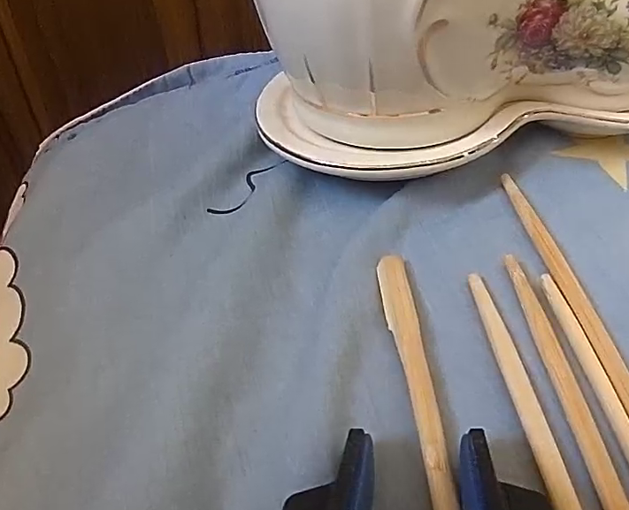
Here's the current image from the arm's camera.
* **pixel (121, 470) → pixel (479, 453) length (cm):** 9
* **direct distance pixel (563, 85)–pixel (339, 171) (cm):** 9
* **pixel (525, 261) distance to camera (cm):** 16
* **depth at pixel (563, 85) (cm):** 18
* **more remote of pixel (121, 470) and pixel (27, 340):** pixel (27, 340)
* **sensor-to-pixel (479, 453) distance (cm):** 10
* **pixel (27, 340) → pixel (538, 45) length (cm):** 19
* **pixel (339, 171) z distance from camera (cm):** 18
